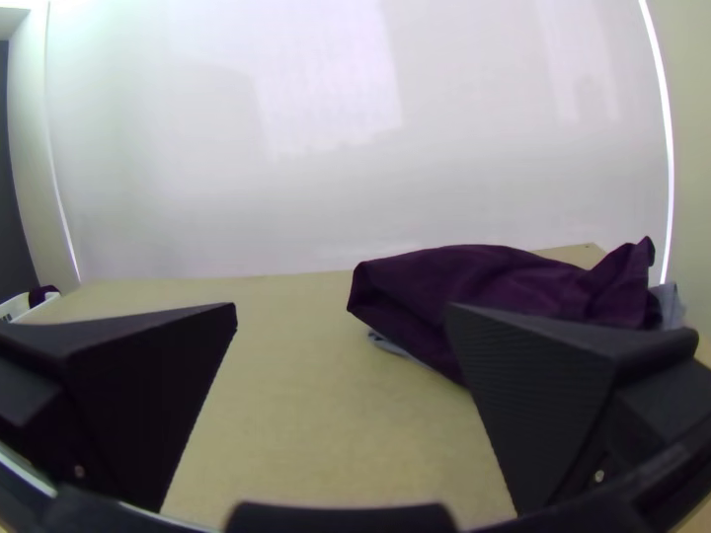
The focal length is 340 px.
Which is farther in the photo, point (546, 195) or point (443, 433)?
point (546, 195)

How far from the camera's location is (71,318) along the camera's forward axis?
0.52 meters

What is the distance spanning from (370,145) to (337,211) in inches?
5.95

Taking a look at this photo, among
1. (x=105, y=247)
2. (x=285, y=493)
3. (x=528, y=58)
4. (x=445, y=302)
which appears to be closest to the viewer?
(x=285, y=493)

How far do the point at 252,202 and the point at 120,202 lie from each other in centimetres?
47.8

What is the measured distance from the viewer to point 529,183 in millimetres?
583

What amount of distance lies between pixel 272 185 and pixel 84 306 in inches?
20.71

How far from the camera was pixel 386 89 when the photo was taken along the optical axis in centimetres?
58.2

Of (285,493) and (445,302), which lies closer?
(285,493)

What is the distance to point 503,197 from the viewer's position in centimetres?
60.5

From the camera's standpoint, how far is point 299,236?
723 mm

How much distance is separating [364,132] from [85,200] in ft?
3.18

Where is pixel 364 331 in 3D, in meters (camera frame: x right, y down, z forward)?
(0.011, 0.076, 0.395)

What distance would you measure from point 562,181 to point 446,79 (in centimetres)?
30.3

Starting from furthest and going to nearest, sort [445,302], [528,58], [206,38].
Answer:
[206,38] → [528,58] → [445,302]

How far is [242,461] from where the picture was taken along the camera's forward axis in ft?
0.74

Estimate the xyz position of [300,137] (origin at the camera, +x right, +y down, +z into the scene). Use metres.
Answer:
(-0.112, -0.261, 0.650)

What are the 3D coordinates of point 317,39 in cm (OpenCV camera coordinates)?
(-7.4, -45.4, 57.1)

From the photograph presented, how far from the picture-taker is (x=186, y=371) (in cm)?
7.4

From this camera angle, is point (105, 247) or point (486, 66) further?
point (105, 247)

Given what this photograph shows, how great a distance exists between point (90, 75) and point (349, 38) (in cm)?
86.4

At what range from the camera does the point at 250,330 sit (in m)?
0.43

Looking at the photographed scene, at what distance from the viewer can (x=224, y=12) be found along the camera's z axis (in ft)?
1.89
